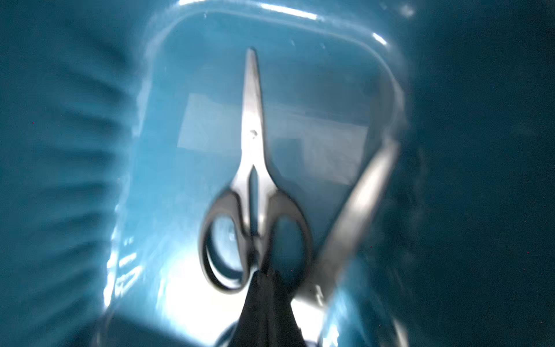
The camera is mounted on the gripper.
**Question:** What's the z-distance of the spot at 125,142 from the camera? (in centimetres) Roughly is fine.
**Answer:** The z-distance from the camera to the spot at 125,142 is 10 cm.

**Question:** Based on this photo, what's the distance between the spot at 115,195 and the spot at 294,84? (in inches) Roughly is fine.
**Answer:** The direct distance between the spot at 115,195 and the spot at 294,84 works out to 4 in.

